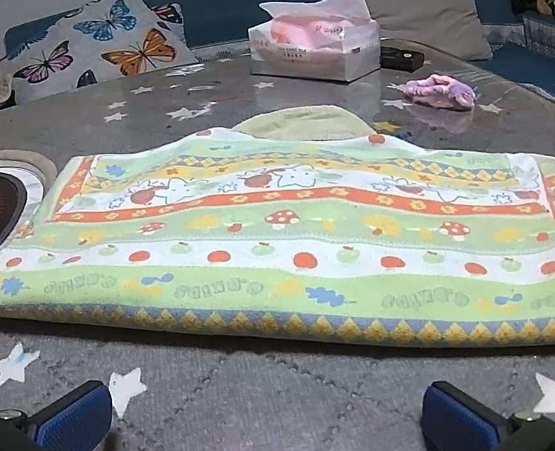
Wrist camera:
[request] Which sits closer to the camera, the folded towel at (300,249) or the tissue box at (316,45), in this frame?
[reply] folded towel
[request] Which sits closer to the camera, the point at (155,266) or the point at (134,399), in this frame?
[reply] point at (134,399)
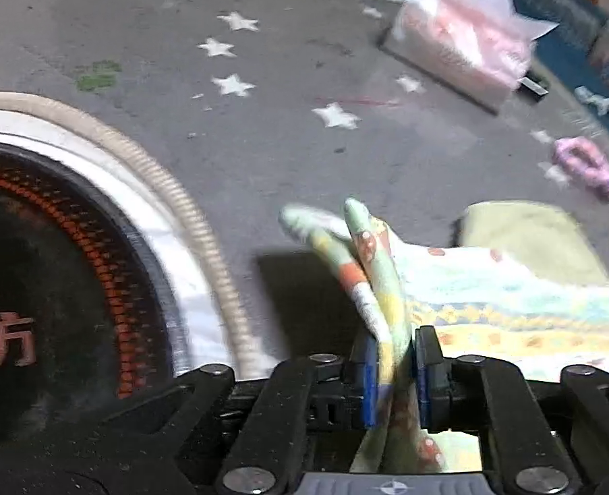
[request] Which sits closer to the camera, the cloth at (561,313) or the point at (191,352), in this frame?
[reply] point at (191,352)
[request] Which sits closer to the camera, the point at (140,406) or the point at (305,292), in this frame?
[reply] point at (140,406)
